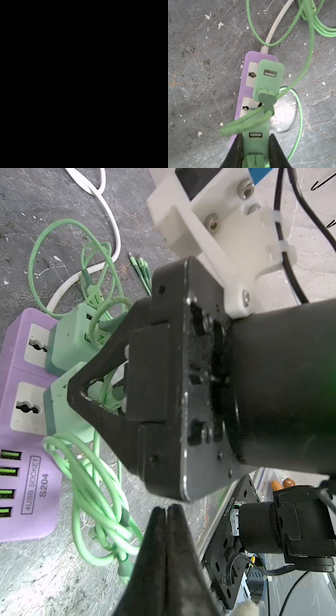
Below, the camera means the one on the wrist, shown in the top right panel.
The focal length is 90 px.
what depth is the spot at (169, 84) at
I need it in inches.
Its depth is about 7 in.

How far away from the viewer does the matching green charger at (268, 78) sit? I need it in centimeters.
Roughly 9 cm from the viewpoint.

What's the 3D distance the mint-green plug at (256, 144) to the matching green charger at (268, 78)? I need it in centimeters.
Close to 5 cm.

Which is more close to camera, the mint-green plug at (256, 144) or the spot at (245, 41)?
Pretty sure it's the mint-green plug at (256, 144).

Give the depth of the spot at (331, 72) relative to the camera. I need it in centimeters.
15 cm from the camera.

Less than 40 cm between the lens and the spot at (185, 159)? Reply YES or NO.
YES

